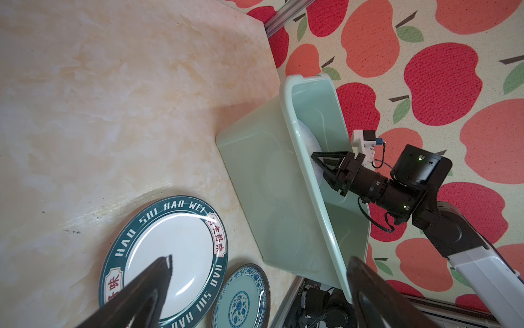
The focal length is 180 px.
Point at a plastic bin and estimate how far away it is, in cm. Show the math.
Position in the image: (310, 227)
Edge pixels: (271, 100), (323, 282)
Apparent span = √((323 − 271)² + (282 − 100)²) = 189 px
Actual span ≈ 29.9 cm
Distance from the camera = focal length × actual span / apparent span = 180 × 29.9 / 189 = 28.5 cm
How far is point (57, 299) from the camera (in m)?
0.19
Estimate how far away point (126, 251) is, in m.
0.23
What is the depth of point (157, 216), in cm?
26.4
